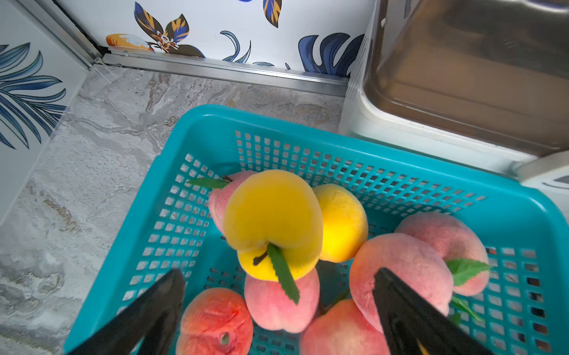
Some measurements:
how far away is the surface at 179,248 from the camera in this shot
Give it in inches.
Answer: 8.0 inches
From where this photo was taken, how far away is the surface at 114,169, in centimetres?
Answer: 28.3 centimetres
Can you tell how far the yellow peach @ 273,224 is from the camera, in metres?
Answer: 0.131 metres
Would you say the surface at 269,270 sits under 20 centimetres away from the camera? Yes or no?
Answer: yes
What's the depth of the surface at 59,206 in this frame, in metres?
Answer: 0.266 metres
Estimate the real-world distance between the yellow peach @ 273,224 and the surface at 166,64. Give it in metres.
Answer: 0.376 metres
